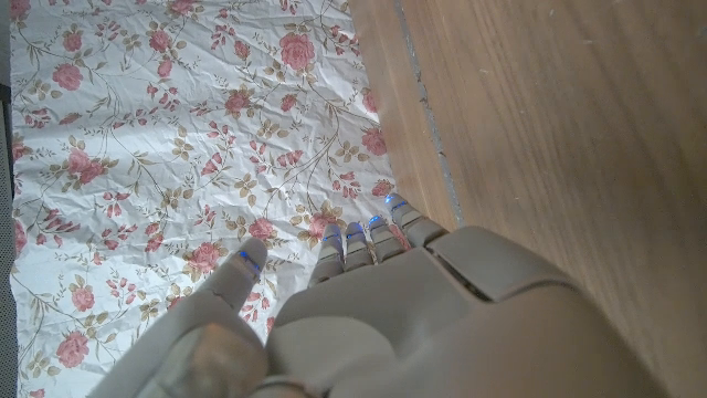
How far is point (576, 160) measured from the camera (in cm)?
12.1

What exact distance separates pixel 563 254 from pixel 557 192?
0.034m

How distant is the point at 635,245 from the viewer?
0.341 ft

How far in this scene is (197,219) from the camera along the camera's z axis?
1.694ft

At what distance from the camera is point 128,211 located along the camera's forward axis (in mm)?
522

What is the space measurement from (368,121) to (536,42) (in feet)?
1.453

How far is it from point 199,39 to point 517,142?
705mm

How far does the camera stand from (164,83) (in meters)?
0.582

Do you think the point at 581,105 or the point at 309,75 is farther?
the point at 309,75

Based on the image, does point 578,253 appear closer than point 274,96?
Yes

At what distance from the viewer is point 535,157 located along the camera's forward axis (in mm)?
145

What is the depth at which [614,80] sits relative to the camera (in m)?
0.097

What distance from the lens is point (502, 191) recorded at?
0.598 ft

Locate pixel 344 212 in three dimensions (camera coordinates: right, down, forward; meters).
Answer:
(-0.008, 0.015, 0.512)

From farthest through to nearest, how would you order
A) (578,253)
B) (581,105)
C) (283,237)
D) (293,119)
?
1. (293,119)
2. (283,237)
3. (578,253)
4. (581,105)

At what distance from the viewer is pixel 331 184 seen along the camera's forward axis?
520mm

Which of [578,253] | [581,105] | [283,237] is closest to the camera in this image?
[581,105]

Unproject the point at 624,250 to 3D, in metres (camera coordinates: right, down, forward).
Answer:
(0.121, 0.018, 0.108)

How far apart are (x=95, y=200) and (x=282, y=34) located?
53.0 cm

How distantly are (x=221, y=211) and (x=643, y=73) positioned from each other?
56.9 centimetres

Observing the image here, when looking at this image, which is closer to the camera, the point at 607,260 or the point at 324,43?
the point at 607,260

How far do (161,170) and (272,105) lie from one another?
275mm

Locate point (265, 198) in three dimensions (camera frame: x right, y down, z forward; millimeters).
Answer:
(-173, -12, 519)
